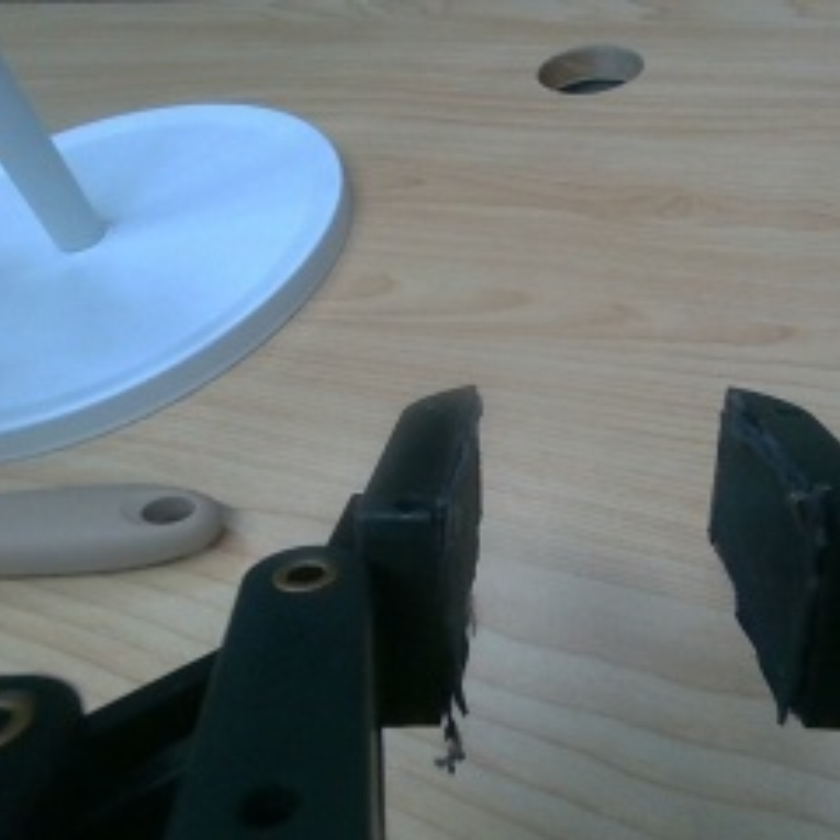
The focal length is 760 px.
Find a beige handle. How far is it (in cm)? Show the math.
Pixel: (106, 526)
Edges: (0, 495), (5, 575)
Apparent size = sqrt((5 - 0)^2 + (575 - 495)^2) = 80 px
Actual size: about 2.1 cm
Distance = focal length * actual size / apparent size = 760 * 2.1 / 80 = 19.9 cm
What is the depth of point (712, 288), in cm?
24.2
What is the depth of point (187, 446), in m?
0.229
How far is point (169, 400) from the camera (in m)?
0.241
